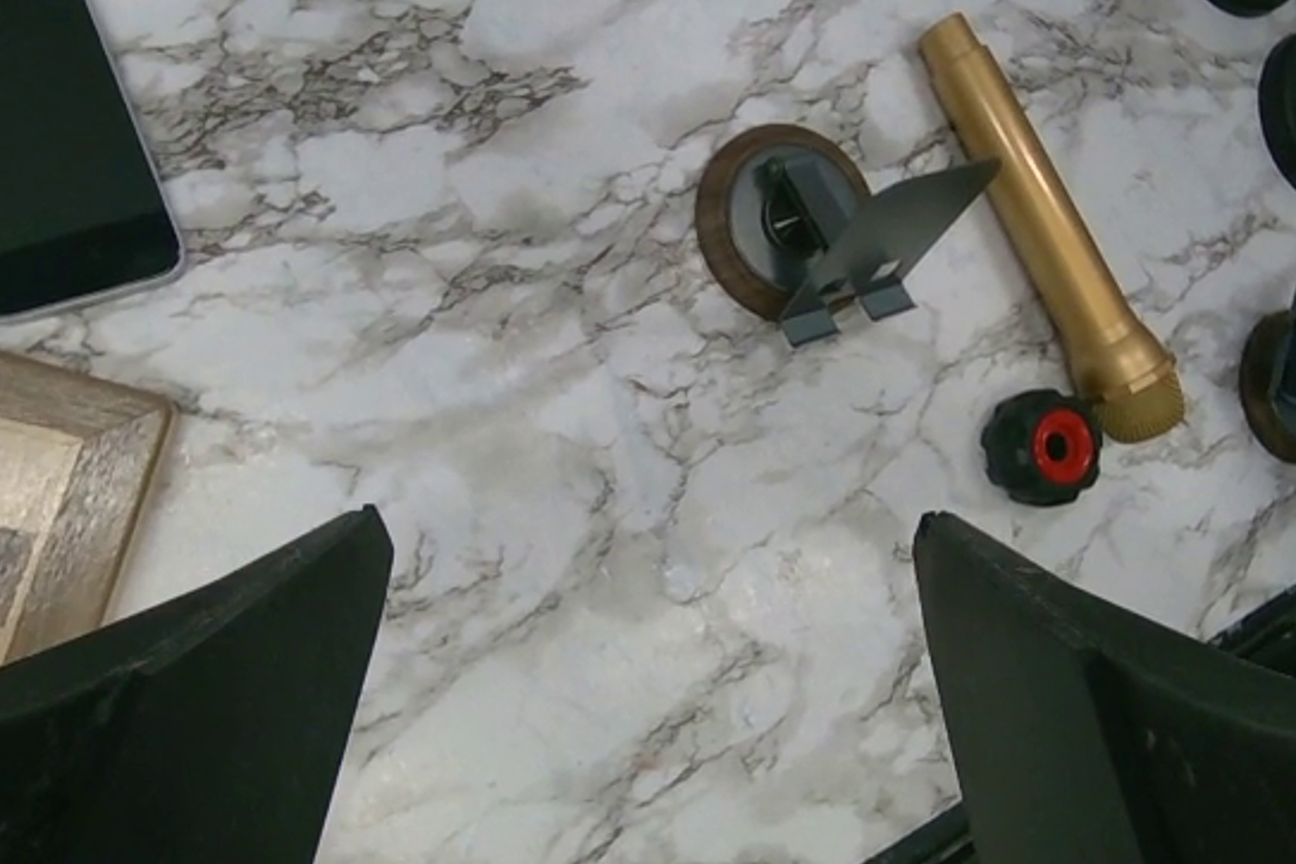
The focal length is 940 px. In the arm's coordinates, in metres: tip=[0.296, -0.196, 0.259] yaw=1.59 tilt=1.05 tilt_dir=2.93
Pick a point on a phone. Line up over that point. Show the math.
Phone: at (39, 180)
Spot straight below the gripper: (444, 540)
Offset right in the picture: about -0.146 m
Offset up in the picture: about 0.125 m
Picture right, in the arm's axes = (cos(yaw), sin(yaw)) = (cos(1.59), sin(1.59)) = (-0.019, 1.000)
Picture up, in the arm's axes = (-sin(yaw), cos(yaw)) = (-1.000, -0.019)
Move = offset right * picture right + offset up * picture up = -0.146 * (-0.019, 1.000) + 0.125 * (-1.000, -0.019) = (-0.122, -0.148) m
Goal = tip + move = (0.296, -0.196) + (-0.122, -0.148) = (0.174, -0.344) m
Length of the move = sqrt((-0.122)^2 + (-0.148)^2) = 0.192 m
Lined up before the move (within 0.02 m)? 0.192 >= 0.02, so no
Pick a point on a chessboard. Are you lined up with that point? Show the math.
Chessboard: at (39, 454)
Spot straight below the gripper: (444, 540)
Offset right in the picture: about -0.135 m
Offset up in the picture: about 0.028 m
Picture right, in the arm's axes = (cos(yaw), sin(yaw)) = (cos(1.59), sin(1.59)) = (-0.019, 1.000)
Picture up, in the arm's axes = (-sin(yaw), cos(yaw)) = (-1.000, -0.019)
Move = offset right * picture right + offset up * picture up = -0.135 * (-0.019, 1.000) + 0.028 * (-1.000, -0.019) = (-0.025, -0.136) m
Goal = tip + move = (0.296, -0.196) + (-0.025, -0.136) = (0.271, -0.332) m
Length of the move = sqrt((-0.025)^2 + (-0.136)^2) = 0.138 m
Lined up (within 0.02 m)? 0.138 >= 0.02, so no
